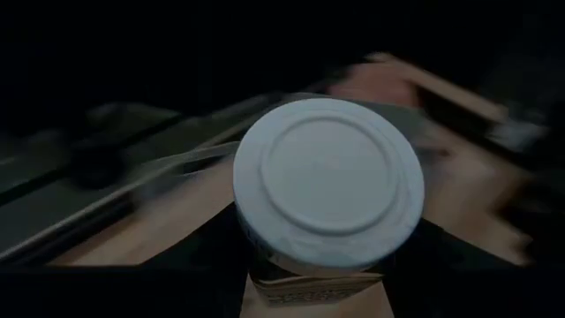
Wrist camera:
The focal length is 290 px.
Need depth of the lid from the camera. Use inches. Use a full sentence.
From the viewpoint of this photo, the lid is 2.7 inches away.

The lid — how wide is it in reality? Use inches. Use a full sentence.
For the lid, the width is 1.8 inches.

